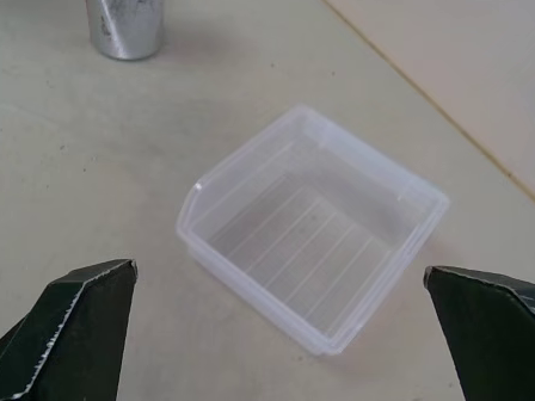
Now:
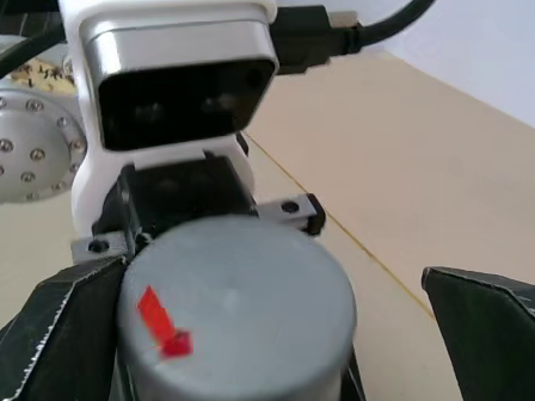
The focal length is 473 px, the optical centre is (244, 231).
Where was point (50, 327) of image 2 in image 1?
on the gripper
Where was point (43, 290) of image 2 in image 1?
on the gripper
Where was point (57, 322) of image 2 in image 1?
on the gripper
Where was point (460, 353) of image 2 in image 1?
on the gripper
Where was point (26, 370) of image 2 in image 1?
on the gripper
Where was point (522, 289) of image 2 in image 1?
on the gripper
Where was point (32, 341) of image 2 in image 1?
on the gripper
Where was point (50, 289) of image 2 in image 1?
on the gripper
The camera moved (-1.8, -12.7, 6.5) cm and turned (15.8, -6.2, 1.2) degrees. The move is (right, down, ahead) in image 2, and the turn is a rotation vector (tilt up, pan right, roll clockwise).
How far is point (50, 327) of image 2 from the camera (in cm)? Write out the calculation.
Same point in image 1: it moves with the camera, so can't triangulate
Estimated depth ≈ 6.5 cm
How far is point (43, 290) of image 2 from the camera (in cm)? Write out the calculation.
Same point in image 1: it moves with the camera, so can't triangulate
Estimated depth ≈ 7.3 cm
